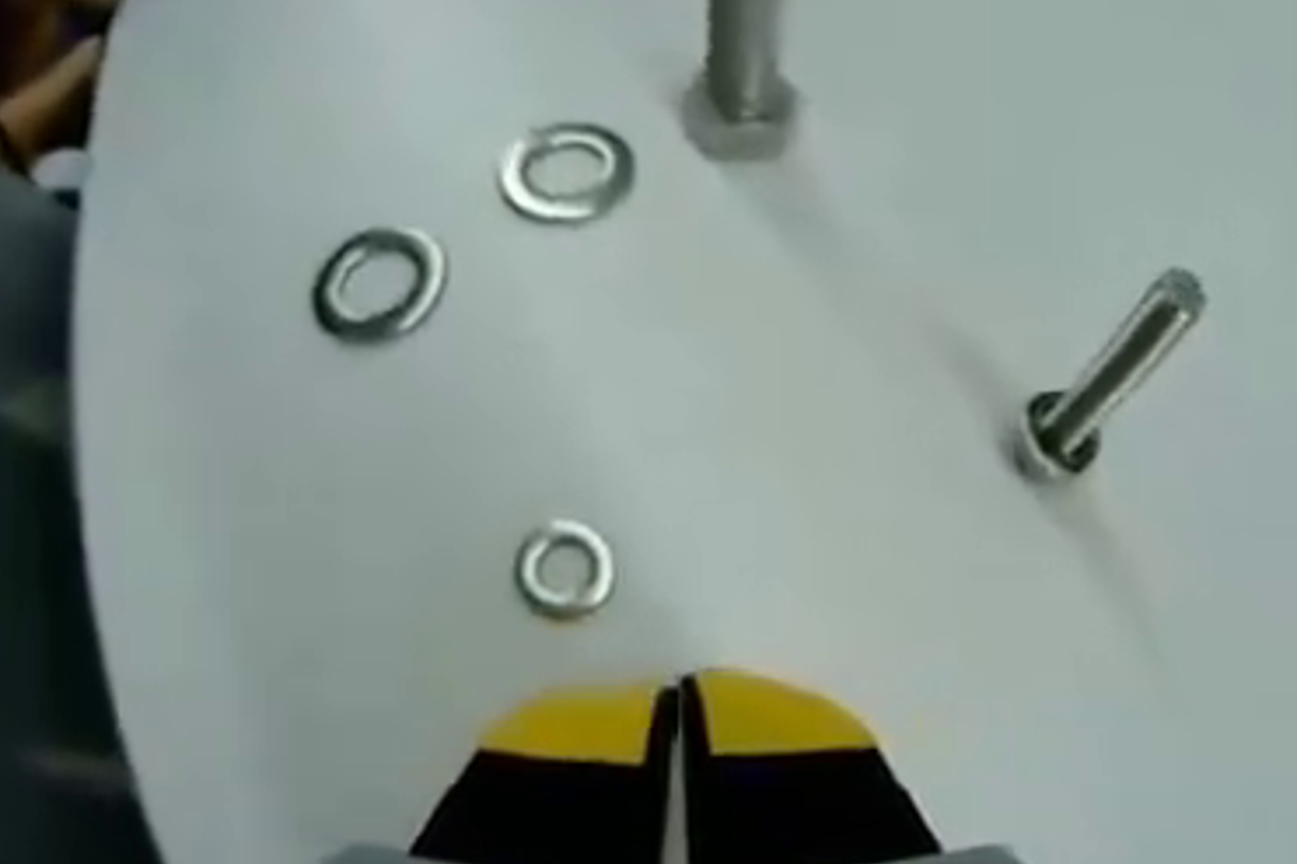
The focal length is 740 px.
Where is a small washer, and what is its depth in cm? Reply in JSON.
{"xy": [561, 571], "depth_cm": 13.9}
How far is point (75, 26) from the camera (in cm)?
51.5
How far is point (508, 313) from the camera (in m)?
0.172
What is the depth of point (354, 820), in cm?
11.2
